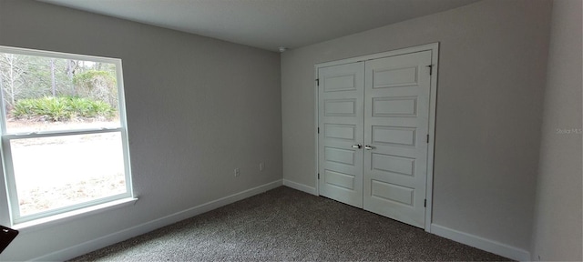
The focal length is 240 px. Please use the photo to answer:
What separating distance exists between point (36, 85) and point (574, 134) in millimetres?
3741

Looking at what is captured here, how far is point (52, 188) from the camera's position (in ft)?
7.23

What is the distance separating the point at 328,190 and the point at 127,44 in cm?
315

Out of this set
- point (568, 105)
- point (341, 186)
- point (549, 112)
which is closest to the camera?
point (568, 105)

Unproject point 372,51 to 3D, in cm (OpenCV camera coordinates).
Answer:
(100, -99, 293)

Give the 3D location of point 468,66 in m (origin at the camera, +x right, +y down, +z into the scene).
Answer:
(1.71, -0.62, 2.27)

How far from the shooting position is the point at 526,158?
6.72ft

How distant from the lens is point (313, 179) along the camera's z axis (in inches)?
149

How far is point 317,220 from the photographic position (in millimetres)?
2938

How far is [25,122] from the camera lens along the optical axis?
2.04 meters

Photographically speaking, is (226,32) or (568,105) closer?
(568,105)

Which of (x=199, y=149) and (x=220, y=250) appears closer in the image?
(x=220, y=250)

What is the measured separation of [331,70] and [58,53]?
2.96m

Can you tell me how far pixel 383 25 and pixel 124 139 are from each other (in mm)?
3202

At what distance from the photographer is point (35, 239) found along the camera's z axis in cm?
206

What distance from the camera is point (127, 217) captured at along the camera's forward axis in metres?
2.56

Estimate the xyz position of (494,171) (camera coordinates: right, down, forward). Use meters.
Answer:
(1.90, 0.38, 2.21)

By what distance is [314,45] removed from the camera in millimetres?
3512

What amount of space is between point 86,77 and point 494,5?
389cm

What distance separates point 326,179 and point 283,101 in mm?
1504

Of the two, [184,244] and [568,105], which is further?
[184,244]

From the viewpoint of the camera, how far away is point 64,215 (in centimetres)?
220

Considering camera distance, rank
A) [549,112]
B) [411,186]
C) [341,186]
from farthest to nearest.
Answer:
[341,186]
[411,186]
[549,112]
